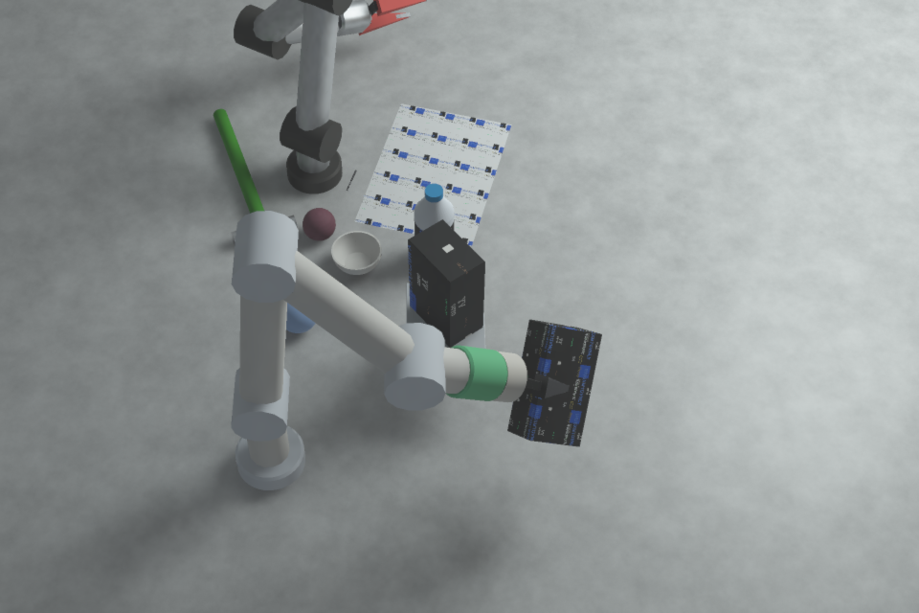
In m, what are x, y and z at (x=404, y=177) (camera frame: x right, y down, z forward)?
(-0.098, -0.228, 2.597)

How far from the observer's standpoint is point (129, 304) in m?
2.421

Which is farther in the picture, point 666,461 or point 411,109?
point 411,109

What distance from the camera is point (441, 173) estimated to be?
2.603 meters

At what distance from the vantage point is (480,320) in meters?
2.244

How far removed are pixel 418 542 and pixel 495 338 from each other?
39.1 cm

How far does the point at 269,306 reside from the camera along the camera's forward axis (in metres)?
1.881

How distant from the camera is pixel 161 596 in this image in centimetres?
210.3

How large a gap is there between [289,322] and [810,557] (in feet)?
2.888

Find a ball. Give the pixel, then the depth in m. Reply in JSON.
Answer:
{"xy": [319, 224], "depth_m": 2.464}

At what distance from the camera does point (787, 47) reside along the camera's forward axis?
110.61 inches

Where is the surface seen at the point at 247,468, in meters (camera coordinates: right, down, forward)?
(-0.317, 0.243, 2.192)

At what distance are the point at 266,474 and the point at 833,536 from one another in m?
0.847

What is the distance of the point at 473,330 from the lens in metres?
2.253

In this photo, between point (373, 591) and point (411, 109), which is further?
point (411, 109)

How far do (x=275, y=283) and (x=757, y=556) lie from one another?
84.3cm

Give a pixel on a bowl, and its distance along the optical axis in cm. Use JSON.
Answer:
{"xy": [356, 252], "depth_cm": 248.7}

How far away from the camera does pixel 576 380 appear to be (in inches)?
81.56

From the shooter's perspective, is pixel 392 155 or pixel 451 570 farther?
pixel 392 155
